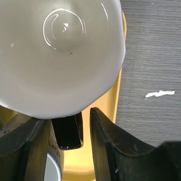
Find the depth of the point at <41, 72>.
Answer:
12.3cm
From where this photo was taken, how far away is the point at <145, 95>?
Answer:
23.1cm
camera to the point at <25, 90> distance pls
Answer:
11.1cm
Find the distance between the point at <145, 95> and the point at <25, 90>.
Answer:
15.5cm
